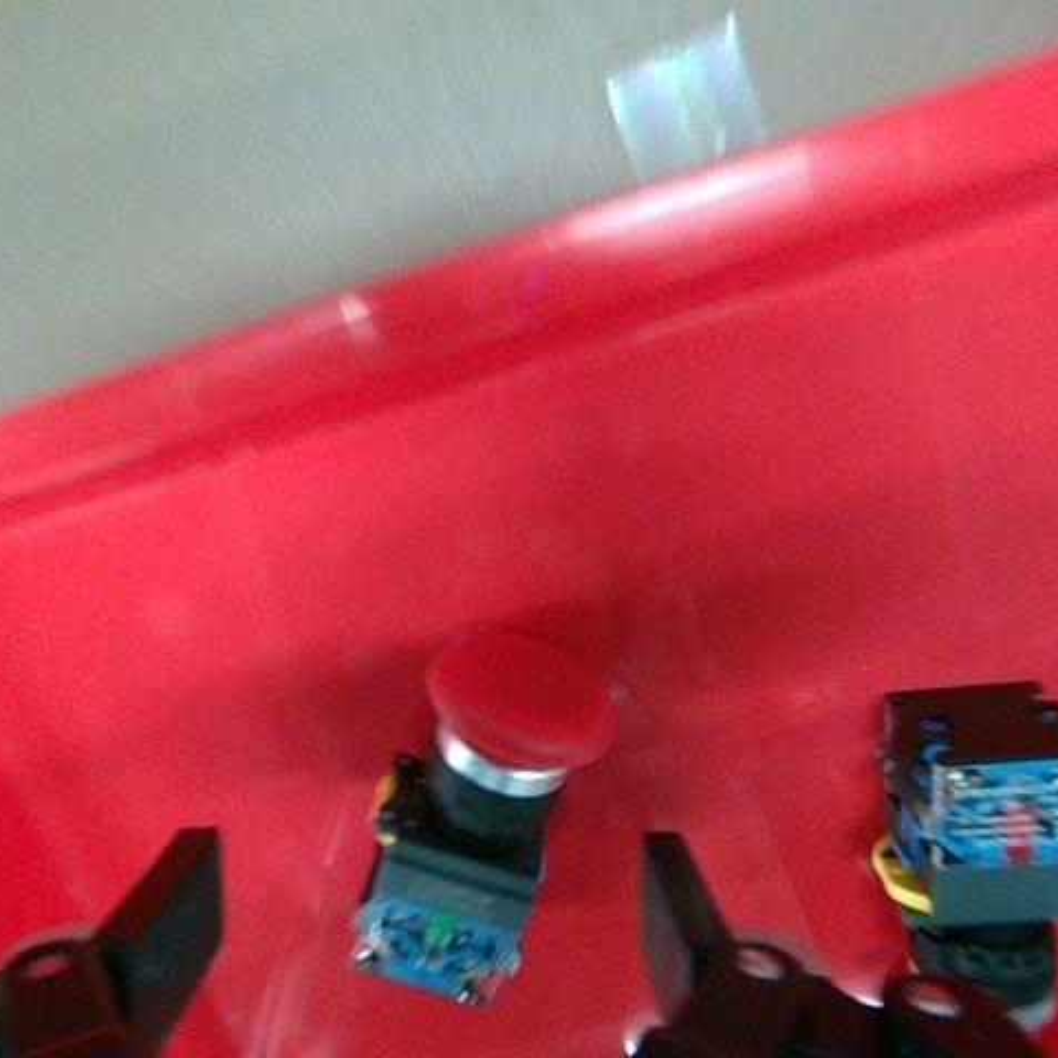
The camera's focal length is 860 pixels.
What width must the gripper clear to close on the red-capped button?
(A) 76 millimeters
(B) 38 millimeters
B
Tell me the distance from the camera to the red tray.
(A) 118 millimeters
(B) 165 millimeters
B
